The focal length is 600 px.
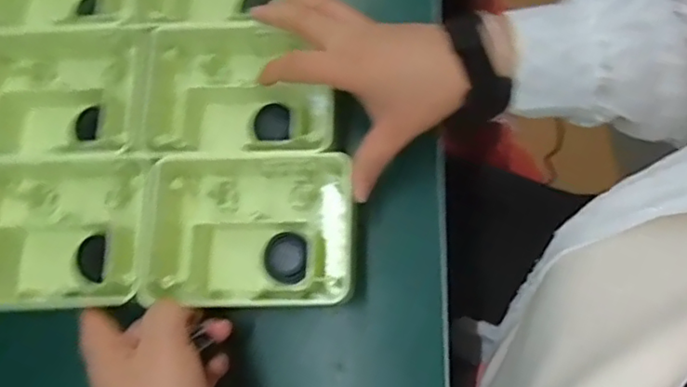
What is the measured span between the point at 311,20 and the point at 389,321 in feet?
0.754

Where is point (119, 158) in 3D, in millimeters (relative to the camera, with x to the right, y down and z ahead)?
(-160, -26, 451)

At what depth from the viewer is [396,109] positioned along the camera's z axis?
0.406 m

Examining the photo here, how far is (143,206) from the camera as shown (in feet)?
1.459

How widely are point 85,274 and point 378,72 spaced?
269 millimetres

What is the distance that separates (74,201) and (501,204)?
413mm

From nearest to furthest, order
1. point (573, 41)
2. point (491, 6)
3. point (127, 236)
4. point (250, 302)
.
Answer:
point (573, 41), point (250, 302), point (127, 236), point (491, 6)

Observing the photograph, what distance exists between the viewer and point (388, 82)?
402 mm

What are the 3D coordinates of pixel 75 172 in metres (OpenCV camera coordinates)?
(-0.197, -0.017, 0.468)

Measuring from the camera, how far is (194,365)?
378mm

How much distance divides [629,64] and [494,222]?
0.306 meters

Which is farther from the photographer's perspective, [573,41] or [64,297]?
[64,297]

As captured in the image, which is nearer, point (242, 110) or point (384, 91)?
point (384, 91)

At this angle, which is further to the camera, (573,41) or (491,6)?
(491,6)

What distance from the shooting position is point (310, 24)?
427mm

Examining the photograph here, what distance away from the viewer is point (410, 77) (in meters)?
0.398

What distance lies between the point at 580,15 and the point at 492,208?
0.995 feet

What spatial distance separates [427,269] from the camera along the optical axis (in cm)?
46.1

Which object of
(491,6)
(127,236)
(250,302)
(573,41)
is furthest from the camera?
(491,6)

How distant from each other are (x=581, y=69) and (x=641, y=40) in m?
0.040

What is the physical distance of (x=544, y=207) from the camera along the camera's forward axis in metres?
0.642

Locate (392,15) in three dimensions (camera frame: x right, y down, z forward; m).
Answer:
(0.047, -0.170, 0.562)

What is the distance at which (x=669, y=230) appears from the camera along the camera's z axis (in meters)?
0.264
